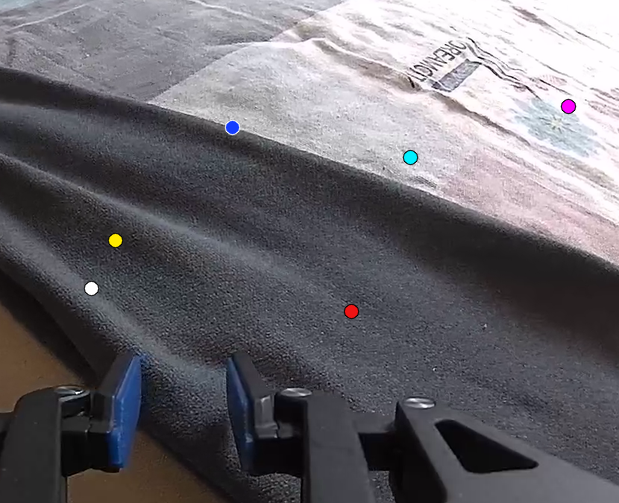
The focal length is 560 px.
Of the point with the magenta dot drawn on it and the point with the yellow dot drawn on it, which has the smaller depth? the point with the yellow dot drawn on it
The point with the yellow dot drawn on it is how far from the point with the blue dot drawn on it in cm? 9.2 centimetres
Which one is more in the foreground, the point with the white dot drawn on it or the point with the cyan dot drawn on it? the point with the white dot drawn on it
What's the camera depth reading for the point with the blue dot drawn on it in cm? 28.2 centimetres
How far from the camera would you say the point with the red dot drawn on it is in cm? 21.2 centimetres
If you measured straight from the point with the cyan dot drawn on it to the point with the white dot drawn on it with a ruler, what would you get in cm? 18.3 centimetres
